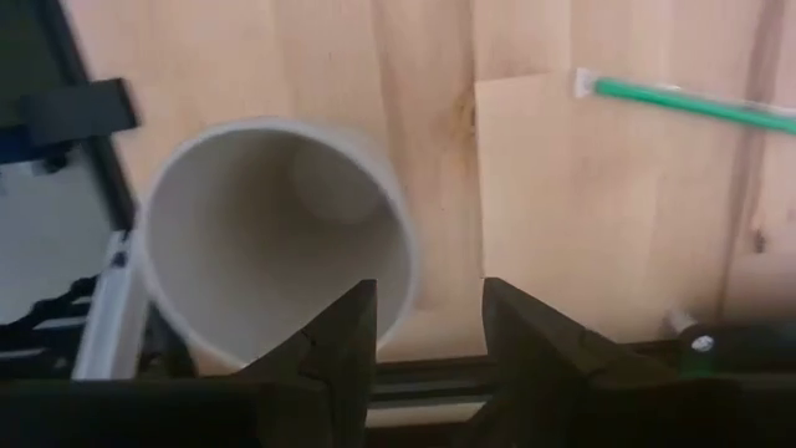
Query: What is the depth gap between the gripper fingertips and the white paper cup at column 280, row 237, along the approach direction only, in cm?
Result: 8.4 cm
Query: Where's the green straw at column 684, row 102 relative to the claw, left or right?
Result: right
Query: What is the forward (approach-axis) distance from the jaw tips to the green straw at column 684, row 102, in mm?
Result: 111 mm
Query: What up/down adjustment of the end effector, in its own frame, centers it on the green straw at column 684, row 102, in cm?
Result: up 4.4 cm
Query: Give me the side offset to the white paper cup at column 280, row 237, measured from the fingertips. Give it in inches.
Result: left 2.6 in
